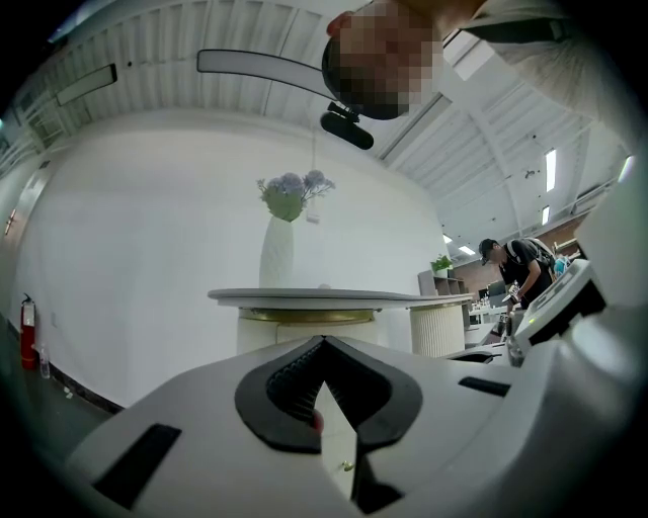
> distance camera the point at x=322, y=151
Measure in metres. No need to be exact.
1.3 m
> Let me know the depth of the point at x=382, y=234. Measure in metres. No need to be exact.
1.3 m
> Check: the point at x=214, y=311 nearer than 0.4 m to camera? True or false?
false
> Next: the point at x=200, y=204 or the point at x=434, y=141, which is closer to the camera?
the point at x=200, y=204
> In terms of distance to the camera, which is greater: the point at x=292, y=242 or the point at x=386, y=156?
the point at x=386, y=156
